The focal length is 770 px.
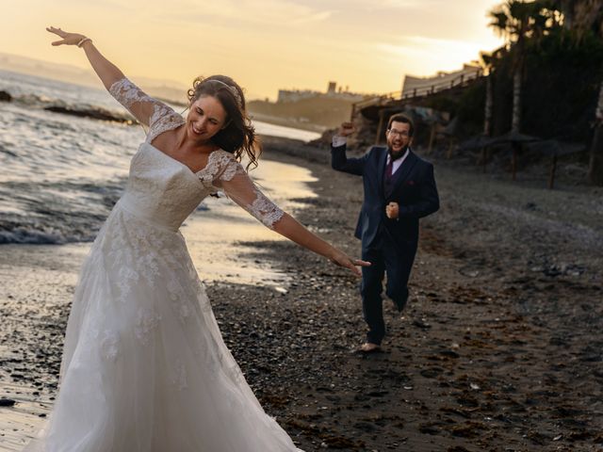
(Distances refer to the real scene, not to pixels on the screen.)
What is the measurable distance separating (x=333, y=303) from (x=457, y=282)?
2.78m

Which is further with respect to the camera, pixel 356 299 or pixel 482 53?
pixel 482 53

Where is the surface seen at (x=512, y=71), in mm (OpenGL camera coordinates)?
(10980, 8081, -39969)

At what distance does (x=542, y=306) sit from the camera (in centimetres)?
965

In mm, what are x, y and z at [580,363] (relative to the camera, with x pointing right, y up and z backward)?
(2564, -1258, -7035)

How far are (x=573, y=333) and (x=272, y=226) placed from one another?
18.5 feet

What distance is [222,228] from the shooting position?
14.9 metres

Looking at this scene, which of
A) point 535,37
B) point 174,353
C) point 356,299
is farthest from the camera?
point 535,37

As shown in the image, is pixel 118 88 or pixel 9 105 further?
pixel 9 105

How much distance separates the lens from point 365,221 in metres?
7.02

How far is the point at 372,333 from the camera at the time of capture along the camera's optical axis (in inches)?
281

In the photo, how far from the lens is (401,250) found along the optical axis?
6867 millimetres

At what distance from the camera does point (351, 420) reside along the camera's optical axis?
536 centimetres

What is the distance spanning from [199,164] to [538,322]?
6.30m

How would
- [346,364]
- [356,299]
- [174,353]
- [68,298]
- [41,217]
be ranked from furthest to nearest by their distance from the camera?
1. [41,217]
2. [356,299]
3. [68,298]
4. [346,364]
5. [174,353]

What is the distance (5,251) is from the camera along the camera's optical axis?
10.3 meters

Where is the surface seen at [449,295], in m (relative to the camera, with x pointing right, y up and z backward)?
(1.97, -0.92, -10.18)

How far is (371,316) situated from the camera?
712 cm

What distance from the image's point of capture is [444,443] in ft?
16.5

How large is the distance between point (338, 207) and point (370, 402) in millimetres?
15535

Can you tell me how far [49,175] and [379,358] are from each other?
53.0ft

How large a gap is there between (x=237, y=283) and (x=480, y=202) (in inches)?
621

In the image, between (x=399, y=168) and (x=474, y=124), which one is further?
(x=474, y=124)
